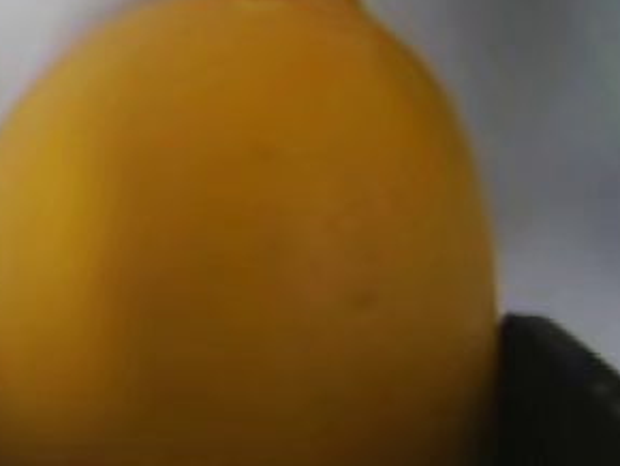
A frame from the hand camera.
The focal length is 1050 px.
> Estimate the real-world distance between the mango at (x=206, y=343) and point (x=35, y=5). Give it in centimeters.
It's about 6 cm.
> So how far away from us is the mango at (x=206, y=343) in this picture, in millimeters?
It's roughly 94 mm from the lens.
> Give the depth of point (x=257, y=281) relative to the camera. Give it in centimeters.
Approximately 9 cm.
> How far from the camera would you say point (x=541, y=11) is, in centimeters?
The camera is 14 cm from point (x=541, y=11).
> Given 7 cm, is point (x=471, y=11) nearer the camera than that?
no
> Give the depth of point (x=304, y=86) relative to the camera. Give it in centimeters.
Depth: 10 cm.
